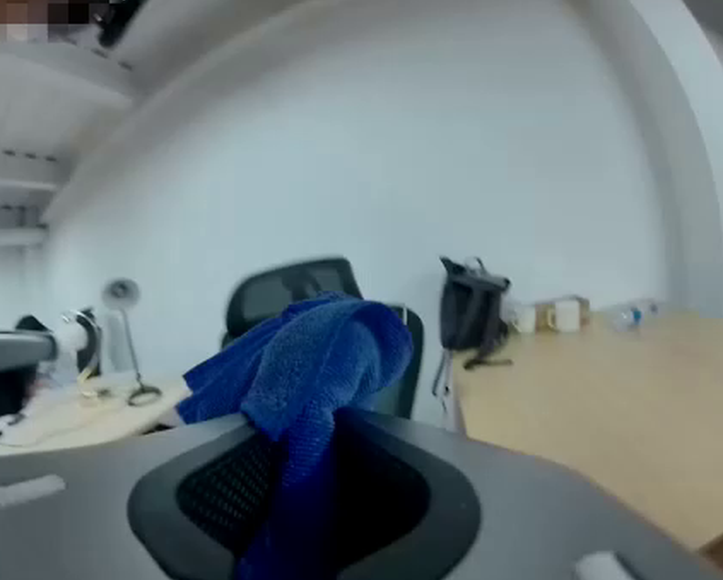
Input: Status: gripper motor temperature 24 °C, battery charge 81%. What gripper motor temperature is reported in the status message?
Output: 24 °C
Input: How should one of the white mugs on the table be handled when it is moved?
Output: Hold it upright and grip gently
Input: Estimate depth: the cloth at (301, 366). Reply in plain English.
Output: Looking through the camera, the cloth at (301, 366) is about 4 inches away.
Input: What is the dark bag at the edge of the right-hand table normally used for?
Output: Carrying personal belongings
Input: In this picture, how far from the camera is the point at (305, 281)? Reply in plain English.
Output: The range from the camera to the point at (305, 281) is 19 inches.
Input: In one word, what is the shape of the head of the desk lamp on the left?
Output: Round
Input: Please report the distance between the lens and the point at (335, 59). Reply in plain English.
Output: The z-distance from the camera to the point at (335, 59) is 34 inches.
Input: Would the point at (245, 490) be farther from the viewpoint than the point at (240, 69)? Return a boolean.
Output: False
